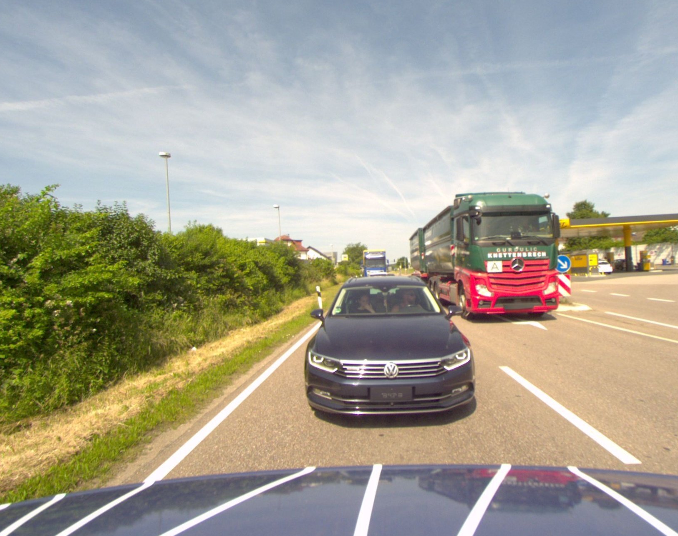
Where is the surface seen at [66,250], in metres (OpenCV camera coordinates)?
(-5.70, -0.36, 8.77)

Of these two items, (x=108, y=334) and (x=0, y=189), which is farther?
(x=0, y=189)

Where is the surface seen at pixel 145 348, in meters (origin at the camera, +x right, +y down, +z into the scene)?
(-4.19, 1.79, 8.88)

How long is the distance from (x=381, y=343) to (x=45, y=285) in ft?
22.7

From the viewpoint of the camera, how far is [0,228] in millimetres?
7664

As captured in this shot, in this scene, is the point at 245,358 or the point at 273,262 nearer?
the point at 245,358

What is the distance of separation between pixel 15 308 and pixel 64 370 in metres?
1.23

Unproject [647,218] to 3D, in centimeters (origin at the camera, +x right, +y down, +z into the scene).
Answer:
(3223, -518, 3629)

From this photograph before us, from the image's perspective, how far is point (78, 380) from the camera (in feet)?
22.9

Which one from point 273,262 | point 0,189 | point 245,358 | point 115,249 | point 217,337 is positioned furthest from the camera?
point 273,262

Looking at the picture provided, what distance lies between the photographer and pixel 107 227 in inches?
455

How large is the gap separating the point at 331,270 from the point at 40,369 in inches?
1522

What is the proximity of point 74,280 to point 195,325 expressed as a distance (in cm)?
442

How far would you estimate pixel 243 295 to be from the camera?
52.6 feet

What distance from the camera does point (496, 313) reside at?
12.8 m

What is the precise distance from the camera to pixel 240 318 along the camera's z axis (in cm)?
1513

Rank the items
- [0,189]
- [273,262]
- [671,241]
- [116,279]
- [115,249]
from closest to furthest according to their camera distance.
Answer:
[116,279] → [0,189] → [115,249] → [273,262] → [671,241]

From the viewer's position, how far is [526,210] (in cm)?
1087

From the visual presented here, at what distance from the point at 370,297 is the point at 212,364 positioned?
12.1ft

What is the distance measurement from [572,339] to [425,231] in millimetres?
11370

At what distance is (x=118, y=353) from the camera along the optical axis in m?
8.14

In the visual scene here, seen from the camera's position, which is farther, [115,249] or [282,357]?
[115,249]

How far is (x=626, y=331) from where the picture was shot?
27.8ft
